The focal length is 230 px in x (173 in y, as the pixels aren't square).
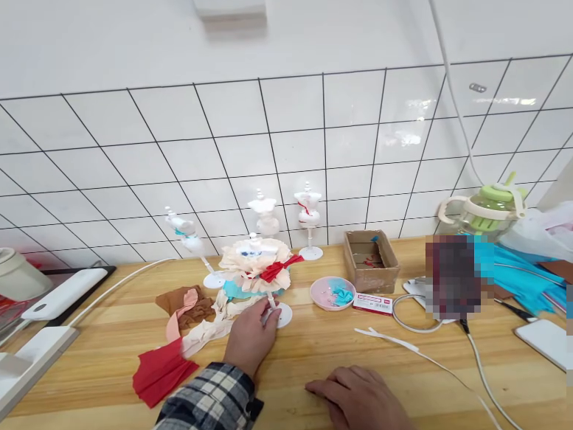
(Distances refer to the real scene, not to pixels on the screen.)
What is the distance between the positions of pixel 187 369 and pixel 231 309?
129 millimetres

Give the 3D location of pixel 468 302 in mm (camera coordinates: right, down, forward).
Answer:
(307, 196, 363)

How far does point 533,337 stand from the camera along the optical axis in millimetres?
331

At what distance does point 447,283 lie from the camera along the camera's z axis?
375 millimetres

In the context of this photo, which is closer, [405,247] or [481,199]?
[481,199]

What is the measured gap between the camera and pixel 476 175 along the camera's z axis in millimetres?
477

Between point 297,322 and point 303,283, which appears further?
point 303,283

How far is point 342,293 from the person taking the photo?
0.46m

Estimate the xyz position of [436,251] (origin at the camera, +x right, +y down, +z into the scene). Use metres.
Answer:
(0.260, 0.084, 0.381)

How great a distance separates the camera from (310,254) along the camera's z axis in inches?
23.41

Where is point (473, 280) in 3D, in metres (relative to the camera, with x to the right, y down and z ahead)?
(0.315, 0.146, 0.363)

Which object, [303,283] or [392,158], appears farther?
[303,283]

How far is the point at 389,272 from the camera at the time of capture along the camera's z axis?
411 mm

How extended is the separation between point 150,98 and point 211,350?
22.07 inches

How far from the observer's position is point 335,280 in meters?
0.48

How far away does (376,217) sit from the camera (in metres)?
0.64

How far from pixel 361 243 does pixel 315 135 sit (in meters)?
0.33

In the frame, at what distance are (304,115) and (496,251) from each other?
20.61 inches

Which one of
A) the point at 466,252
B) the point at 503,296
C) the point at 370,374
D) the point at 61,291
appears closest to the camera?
the point at 370,374

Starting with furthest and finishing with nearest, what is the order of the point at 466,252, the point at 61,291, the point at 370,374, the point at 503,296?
the point at 61,291 → the point at 503,296 → the point at 466,252 → the point at 370,374

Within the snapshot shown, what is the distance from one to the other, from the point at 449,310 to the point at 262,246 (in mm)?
361

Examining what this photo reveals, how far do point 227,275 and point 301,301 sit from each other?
23.4cm

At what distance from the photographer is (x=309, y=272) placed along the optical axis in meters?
0.55
